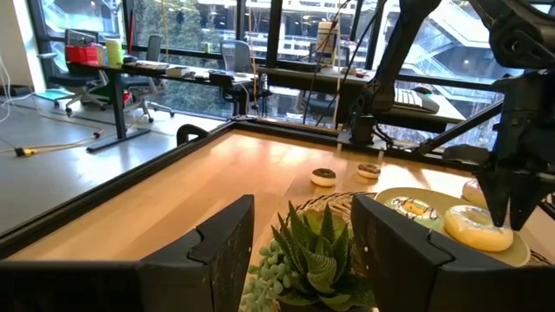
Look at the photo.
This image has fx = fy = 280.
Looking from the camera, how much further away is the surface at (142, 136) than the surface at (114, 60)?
1.06 m.
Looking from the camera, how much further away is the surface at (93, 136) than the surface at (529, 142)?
3.12 m.
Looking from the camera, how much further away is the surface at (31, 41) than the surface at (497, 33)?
3.87 m.
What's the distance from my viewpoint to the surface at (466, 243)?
0.38 m.
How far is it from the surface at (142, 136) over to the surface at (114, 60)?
1.26 m.
